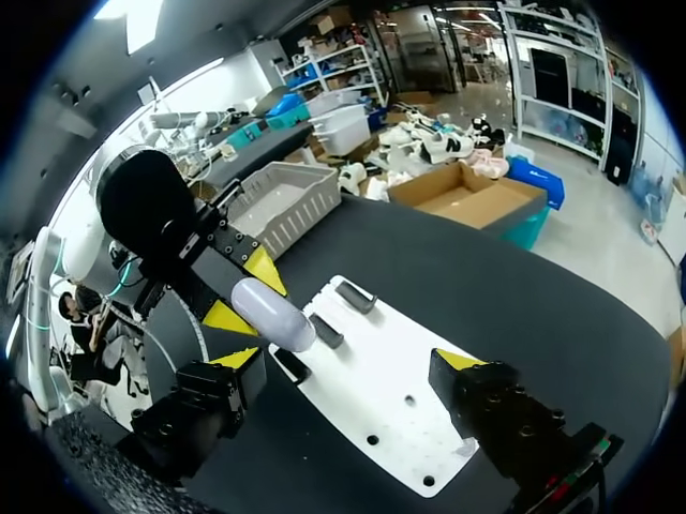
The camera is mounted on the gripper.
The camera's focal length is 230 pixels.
* **Euclidean point (510,254)–point (428,194) (m):** 0.54
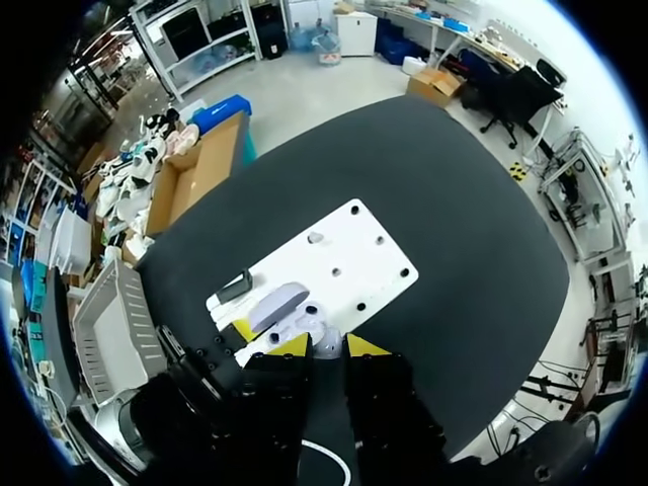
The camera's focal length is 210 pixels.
* **Euclidean point (330,264)–point (187,127) (m):** 0.96
